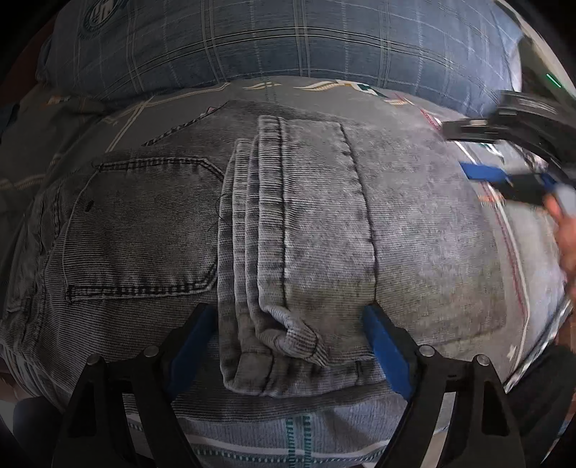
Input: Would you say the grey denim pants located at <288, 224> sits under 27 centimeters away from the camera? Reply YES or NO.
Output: YES
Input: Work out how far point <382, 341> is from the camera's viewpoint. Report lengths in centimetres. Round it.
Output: 9 centimeters
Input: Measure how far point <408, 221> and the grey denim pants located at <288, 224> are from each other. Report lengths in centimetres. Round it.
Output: 9 centimeters
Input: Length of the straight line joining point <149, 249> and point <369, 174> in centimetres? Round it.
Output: 17 centimeters
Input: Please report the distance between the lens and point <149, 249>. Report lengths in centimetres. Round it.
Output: 13 centimeters
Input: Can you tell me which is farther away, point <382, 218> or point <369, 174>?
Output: point <369, 174>
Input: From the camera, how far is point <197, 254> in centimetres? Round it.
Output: 13 centimeters
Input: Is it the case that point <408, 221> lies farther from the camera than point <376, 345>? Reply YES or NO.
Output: YES
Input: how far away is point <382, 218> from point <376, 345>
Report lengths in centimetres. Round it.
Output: 8 centimeters
